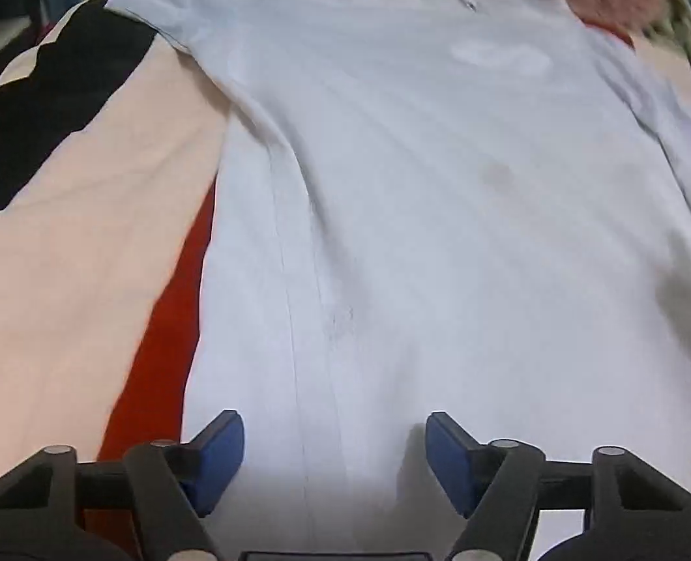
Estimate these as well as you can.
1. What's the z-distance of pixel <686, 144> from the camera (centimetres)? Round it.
37
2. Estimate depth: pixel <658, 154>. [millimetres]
357
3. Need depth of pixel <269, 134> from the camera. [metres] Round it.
0.28
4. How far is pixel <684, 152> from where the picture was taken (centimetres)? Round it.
36
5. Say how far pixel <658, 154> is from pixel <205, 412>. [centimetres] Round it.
41
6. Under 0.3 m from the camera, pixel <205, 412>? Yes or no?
Yes.
